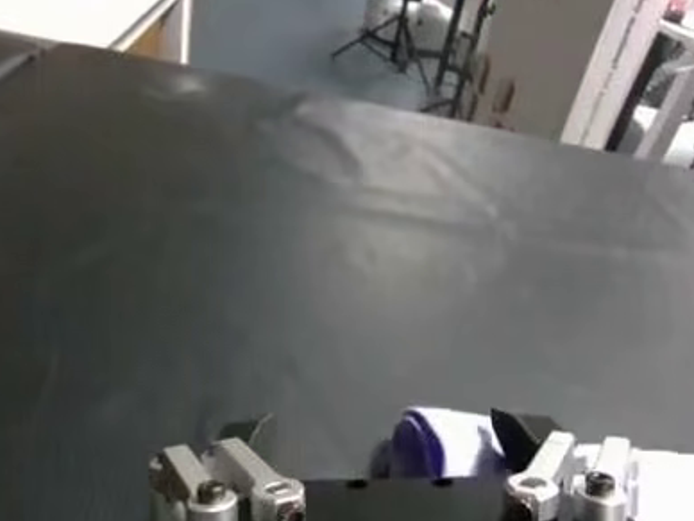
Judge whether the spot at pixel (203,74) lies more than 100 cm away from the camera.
no
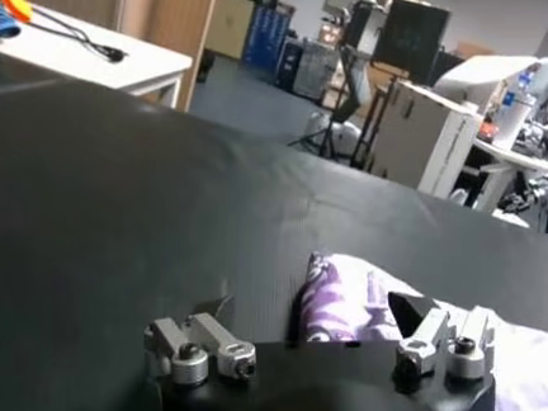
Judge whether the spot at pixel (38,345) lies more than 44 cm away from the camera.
no
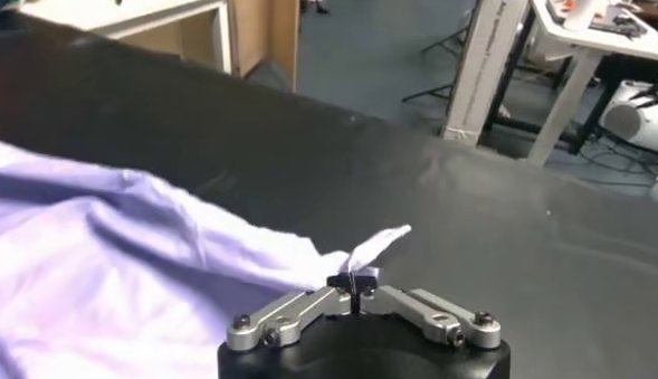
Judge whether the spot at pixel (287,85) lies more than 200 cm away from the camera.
yes
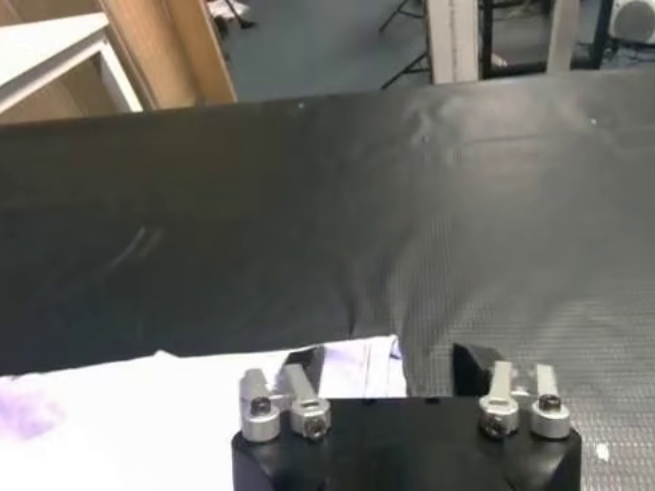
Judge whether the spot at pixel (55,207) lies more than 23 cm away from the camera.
yes
